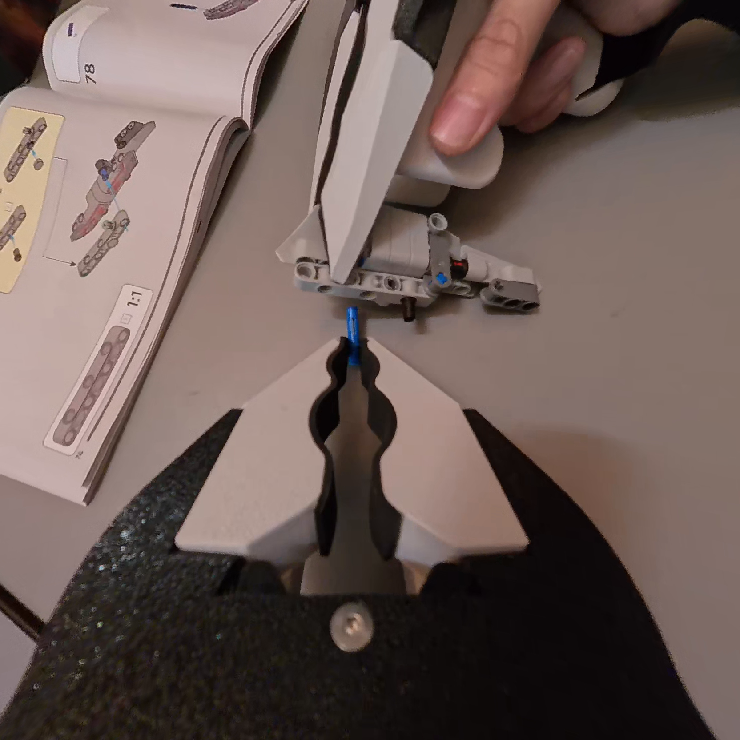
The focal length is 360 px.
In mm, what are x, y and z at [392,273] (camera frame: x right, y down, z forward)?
(8, -36, 136)

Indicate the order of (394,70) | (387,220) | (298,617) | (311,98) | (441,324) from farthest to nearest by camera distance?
(311,98) > (441,324) > (387,220) > (394,70) > (298,617)

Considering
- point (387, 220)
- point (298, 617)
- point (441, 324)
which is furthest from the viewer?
point (441, 324)

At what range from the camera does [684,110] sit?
0.18 metres

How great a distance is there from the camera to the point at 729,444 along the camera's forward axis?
5.30 inches

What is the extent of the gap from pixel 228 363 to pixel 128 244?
0.08m

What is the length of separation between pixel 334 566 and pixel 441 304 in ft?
0.38

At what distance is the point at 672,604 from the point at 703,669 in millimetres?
19

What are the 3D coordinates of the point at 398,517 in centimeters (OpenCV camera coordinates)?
(0.5, 2.9, 6.9)

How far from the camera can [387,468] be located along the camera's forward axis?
7.9cm

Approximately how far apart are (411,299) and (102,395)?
0.14 m

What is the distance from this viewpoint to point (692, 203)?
163mm

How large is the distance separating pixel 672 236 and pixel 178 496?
0.20 meters

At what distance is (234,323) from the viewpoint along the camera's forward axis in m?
0.16

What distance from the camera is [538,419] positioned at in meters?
0.14

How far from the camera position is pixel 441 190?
0.532ft

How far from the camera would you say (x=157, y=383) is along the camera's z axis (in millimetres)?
156

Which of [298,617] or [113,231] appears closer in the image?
[298,617]

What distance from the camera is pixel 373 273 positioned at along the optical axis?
133 millimetres

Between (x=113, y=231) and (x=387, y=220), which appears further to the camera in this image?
(x=113, y=231)

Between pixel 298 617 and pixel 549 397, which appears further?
pixel 549 397

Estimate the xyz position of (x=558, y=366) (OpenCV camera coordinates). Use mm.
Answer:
(75, -1, 147)

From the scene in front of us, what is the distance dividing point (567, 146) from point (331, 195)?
12.8 centimetres
